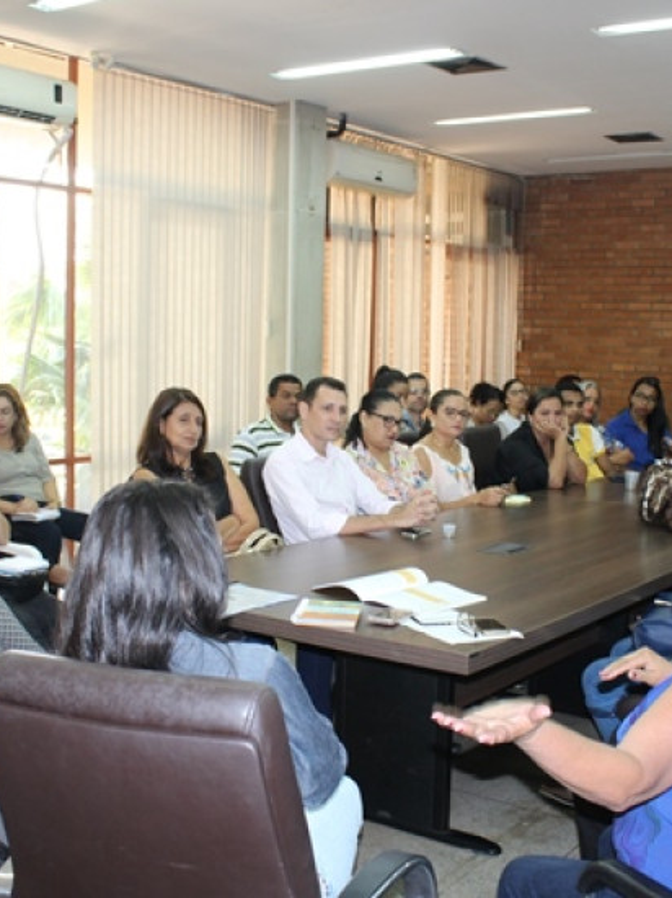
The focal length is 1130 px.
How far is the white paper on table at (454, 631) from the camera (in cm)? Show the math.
Edge pixels: (401, 622), (522, 637)
Real span ≈ 30.5 cm
Apparent span = sqrt((522 - 401)^2 + (637 - 622)^2) = 122 px
Depth = focal length * real span / apparent span = 1130 * 30.5 / 122 = 282.5 cm
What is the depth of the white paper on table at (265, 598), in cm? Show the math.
Edge pixels: (224, 614), (296, 596)
Real span ≈ 20.9 cm
Apparent span = sqrt((296 - 224)^2 + (614 - 596)^2) = 74 px
Depth = focal length * real span / apparent span = 1130 * 20.9 / 74 = 319.1 cm
